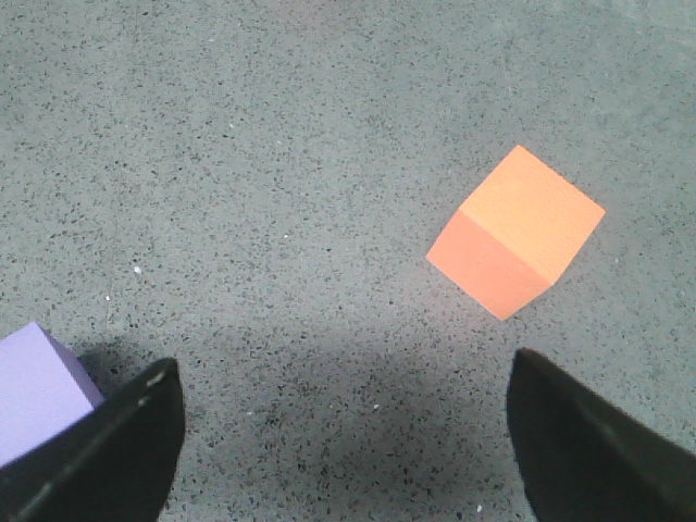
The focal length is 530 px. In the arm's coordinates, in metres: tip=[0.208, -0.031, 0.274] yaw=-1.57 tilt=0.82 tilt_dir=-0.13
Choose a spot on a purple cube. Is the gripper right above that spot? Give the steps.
Purple cube: at (38, 393)
Where the gripper would land: (313, 462)
Gap right in the picture ≈ -0.109 m
Gap up in the picture ≈ 0.021 m
Picture right, in the arm's axes = (cos(yaw), sin(yaw)) = (cos(-1.57), sin(-1.57)) = (0.001, -1.000)
Picture up, in the arm's axes = (-sin(yaw), cos(yaw)) = (1.000, 0.001)
Move = gap right × picture right + gap up × picture up = -0.109 × (0.001, -1.000) + 0.021 × (1.000, 0.001) = (0.021, 0.109) m
Target = tip + move = (0.208, -0.031) + (0.021, 0.109) = (0.229, 0.078) m
Distance to move = √(0.021² + 0.109²) = 0.111 m
Lined up (within 0.02 m)? 0.111 ≥ 0.02, so no
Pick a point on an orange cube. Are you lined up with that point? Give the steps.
Orange cube: at (517, 231)
Where the gripper would land: (313, 462)
Gap right in the picture ≈ 0.100 m
Gap up in the picture ≈ 0.105 m
Picture right, in the arm's axes = (cos(yaw), sin(yaw)) = (cos(-1.57), sin(-1.57)) = (0.001, -1.000)
Picture up, in the arm's axes = (-sin(yaw), cos(yaw)) = (1.000, 0.001)
Move = gap right × picture right + gap up × picture up = 0.100 × (0.001, -1.000) + 0.105 × (1.000, 0.001) = (0.105, -0.100) m
Target = tip + move = (0.208, -0.031) + (0.105, -0.100) = (0.313, -0.131) m
Distance to move = √(0.105² + (-0.100)²) = 0.145 m
Lined up (within 0.02 m)? 0.145 ≥ 0.02, so no
